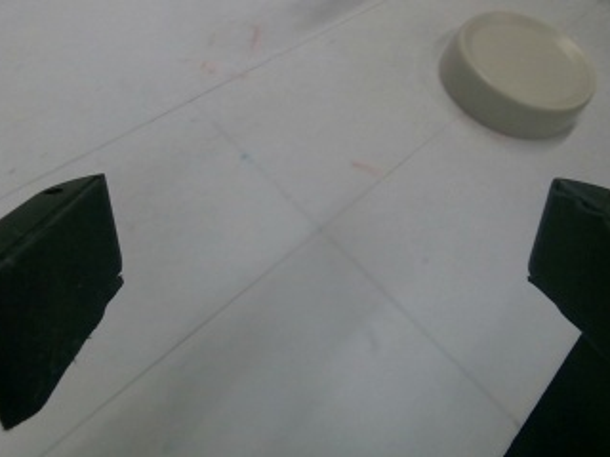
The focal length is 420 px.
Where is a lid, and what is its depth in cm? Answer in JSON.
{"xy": [519, 73], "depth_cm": 22.5}
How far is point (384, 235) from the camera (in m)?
0.184
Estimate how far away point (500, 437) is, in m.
0.150
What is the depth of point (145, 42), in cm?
21.8
